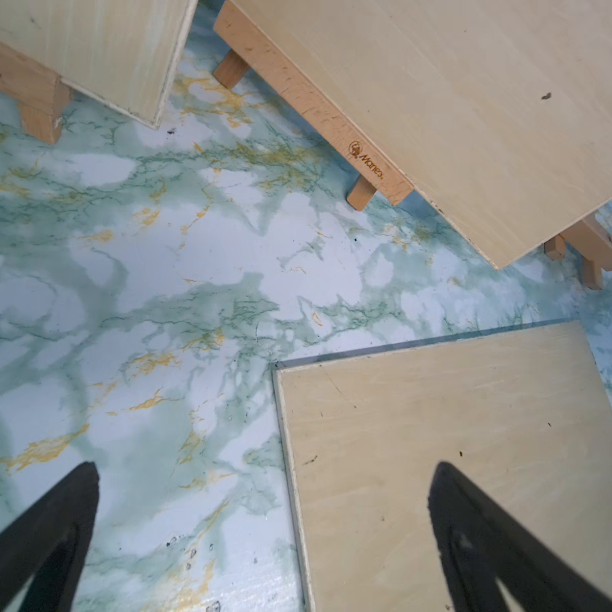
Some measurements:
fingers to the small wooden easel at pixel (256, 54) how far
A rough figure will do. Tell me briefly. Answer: Distance is 28 cm.
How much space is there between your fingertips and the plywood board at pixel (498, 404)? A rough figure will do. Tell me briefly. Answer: Approximately 34 cm.
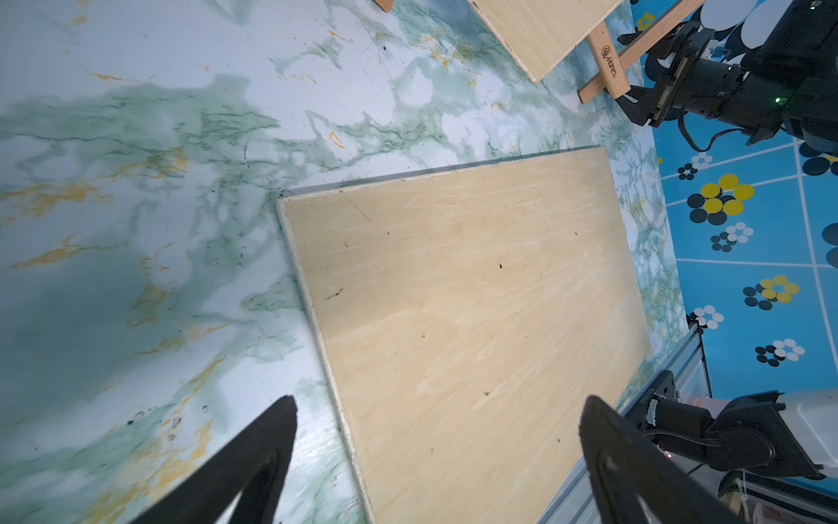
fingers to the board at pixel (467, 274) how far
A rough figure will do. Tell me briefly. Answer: Distance is 16 cm.
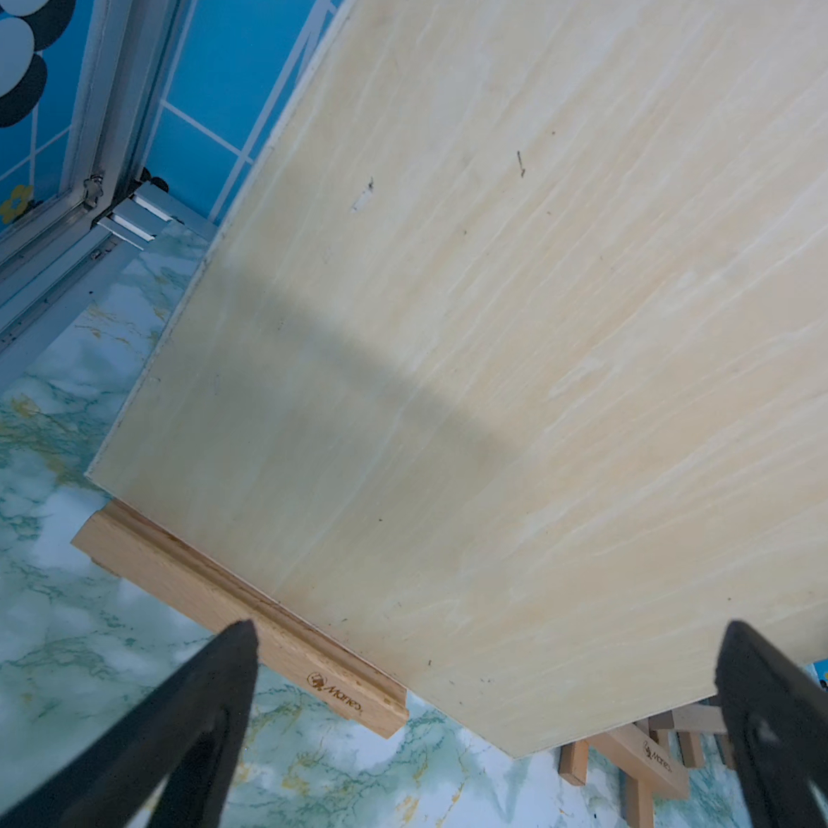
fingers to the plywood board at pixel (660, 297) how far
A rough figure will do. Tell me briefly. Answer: Distance is 10 cm.
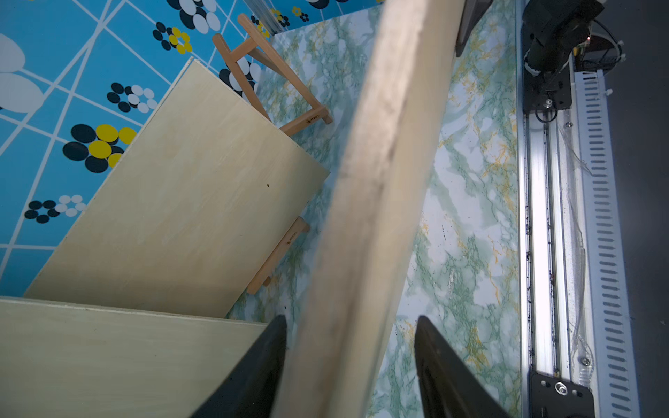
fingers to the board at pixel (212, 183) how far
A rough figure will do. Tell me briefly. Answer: Distance is 42 cm.
